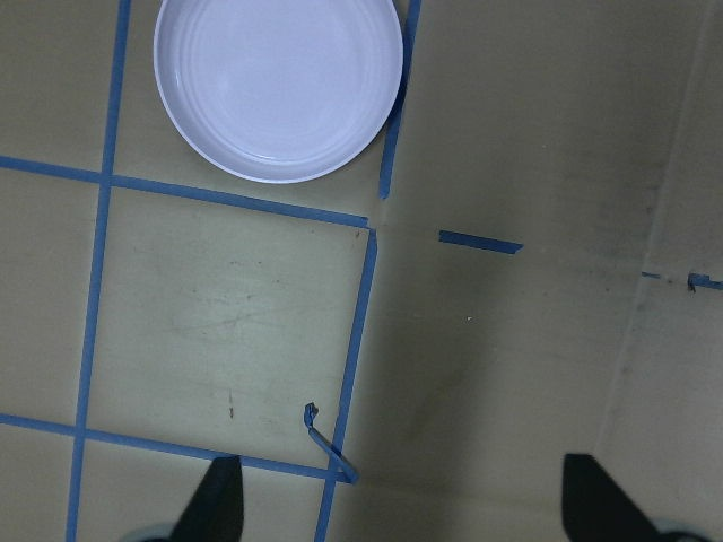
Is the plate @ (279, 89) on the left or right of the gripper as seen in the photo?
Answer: left
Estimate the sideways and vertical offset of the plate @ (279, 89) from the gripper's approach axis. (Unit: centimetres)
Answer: 8 to the left / 18 up
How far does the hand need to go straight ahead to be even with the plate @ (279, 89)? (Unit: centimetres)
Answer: 30
